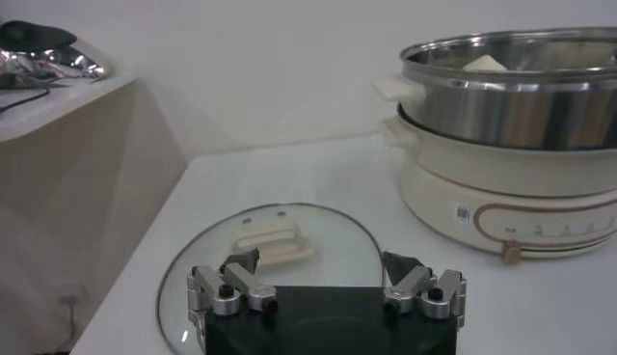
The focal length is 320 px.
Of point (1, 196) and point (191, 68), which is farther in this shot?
point (1, 196)

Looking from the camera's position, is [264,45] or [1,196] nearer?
[264,45]

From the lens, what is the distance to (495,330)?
1.000 feet

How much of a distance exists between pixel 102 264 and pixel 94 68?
57.3 cm

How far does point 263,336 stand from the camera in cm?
13.1

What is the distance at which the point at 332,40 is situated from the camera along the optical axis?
63.3cm

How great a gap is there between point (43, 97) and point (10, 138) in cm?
14.1

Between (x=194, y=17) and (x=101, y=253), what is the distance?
0.678m

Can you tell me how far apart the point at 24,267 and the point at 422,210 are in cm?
107.7

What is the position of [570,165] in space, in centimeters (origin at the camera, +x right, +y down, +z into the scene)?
(24.9, -1.6, 29.9)

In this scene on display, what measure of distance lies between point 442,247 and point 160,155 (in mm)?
634

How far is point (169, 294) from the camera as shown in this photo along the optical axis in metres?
0.388

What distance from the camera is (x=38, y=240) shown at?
84.3cm

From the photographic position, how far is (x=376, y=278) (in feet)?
1.232

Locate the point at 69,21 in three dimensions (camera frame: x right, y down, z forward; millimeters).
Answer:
(-453, -305, 598)

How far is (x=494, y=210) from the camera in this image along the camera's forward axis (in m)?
0.352

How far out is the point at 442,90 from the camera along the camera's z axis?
1.091 ft

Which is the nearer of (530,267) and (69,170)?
(530,267)

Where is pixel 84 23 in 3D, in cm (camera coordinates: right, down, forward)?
(-42.8, -30.3, 60.1)

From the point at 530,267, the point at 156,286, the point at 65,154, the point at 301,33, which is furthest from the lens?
the point at 65,154

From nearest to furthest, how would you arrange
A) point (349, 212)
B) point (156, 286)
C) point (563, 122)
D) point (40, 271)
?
1. point (563, 122)
2. point (156, 286)
3. point (349, 212)
4. point (40, 271)

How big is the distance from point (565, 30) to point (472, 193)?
1.005 ft

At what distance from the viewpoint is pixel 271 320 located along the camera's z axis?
14.2 centimetres
